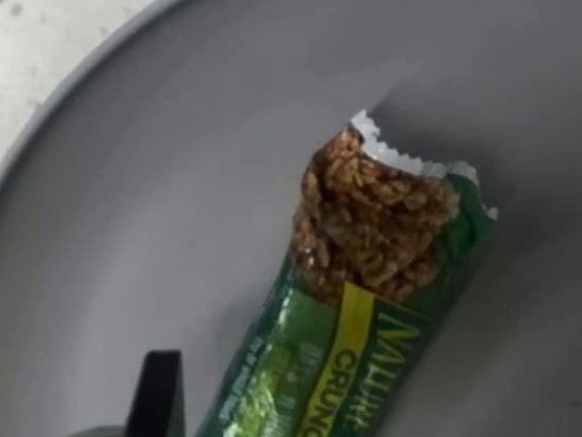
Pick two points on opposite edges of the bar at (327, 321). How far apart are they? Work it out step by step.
Real size ≈ 4.0 cm
Edges: (270, 293), (414, 364)
Size in the image = √((414 - 270)² + (364 - 293)²) = 161 px
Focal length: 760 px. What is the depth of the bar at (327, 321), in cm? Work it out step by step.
Distance = focal length × real size / size in the image = 760 × 4.0 / 161 = 18.9 cm
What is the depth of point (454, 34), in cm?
19.2
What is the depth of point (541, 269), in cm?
20.9
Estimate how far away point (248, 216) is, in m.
0.200
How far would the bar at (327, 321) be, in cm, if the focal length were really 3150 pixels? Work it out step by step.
Distance = focal length × real size / size in the image = 3150 × 4.0 / 161 = 78.3 cm
